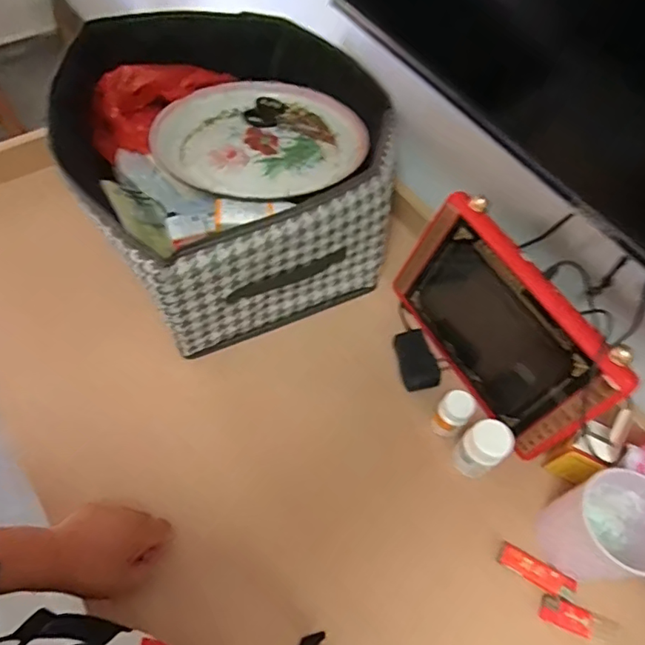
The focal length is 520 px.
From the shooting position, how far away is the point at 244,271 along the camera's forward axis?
0.547 m

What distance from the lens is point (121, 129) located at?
0.696 meters

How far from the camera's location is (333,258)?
2.064 ft

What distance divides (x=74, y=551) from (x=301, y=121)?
0.627 meters

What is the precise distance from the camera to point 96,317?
63.63 inches

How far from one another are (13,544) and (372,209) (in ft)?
1.551

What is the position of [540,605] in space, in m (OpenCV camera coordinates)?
(0.220, 0.285, 0.527)

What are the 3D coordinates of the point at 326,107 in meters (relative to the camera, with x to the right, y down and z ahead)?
(0.006, -0.340, 0.819)

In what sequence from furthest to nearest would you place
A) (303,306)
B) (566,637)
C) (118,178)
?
(118,178) → (303,306) → (566,637)

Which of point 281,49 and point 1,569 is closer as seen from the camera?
point 1,569

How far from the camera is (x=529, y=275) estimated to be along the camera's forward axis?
21.37 inches

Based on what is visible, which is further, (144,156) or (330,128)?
(330,128)

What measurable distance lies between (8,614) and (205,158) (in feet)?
1.821

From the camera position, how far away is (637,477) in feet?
1.605

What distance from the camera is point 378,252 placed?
666 mm

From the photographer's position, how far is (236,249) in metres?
0.518

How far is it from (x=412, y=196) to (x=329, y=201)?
209 millimetres

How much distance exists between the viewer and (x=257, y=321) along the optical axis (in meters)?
0.643

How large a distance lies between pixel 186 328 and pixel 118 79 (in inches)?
13.88

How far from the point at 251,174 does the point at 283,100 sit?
6.86 inches

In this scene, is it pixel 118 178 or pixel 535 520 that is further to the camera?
pixel 118 178

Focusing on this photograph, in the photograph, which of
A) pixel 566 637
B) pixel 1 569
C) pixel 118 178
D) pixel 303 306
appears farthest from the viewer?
pixel 118 178

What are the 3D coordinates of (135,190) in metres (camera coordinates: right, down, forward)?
(-0.280, -0.197, 0.775)
